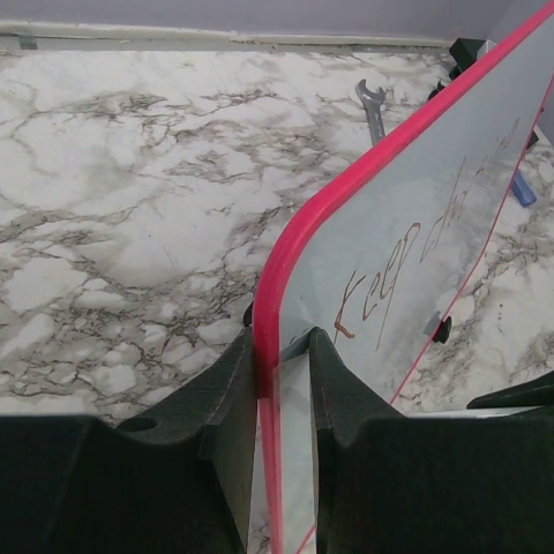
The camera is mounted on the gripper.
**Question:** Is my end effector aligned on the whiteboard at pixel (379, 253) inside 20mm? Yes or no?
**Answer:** no

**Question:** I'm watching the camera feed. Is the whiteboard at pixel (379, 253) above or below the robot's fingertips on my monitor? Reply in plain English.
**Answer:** In the picture, the whiteboard at pixel (379, 253) is above the robot's fingertips.

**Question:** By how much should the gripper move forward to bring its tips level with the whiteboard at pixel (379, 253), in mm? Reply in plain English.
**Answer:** The along-axis distance from the fingertips to the whiteboard at pixel (379, 253) works out to 40mm.

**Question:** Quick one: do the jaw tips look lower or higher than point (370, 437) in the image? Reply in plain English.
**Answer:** In the image, the jaw tips appear higher than point (370, 437).

